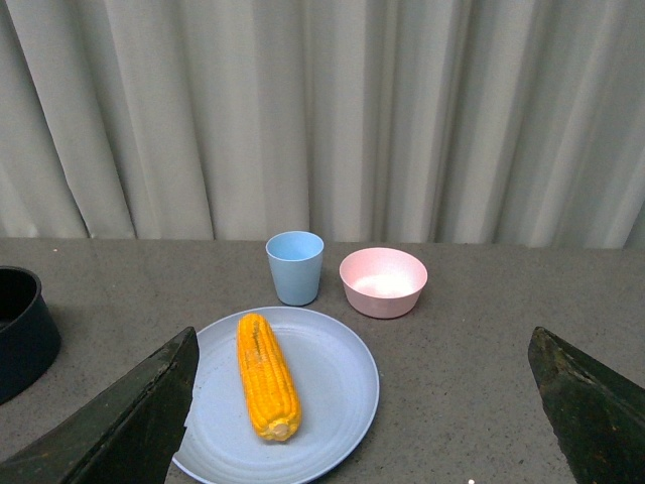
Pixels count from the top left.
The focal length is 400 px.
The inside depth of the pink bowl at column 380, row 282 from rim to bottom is 43 millimetres.
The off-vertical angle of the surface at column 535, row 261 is 90 degrees.
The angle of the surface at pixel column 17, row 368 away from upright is 8 degrees.
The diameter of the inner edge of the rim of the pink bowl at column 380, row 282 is 116 millimetres.
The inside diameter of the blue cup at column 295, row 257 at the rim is 73 millimetres.
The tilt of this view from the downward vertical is 61 degrees.
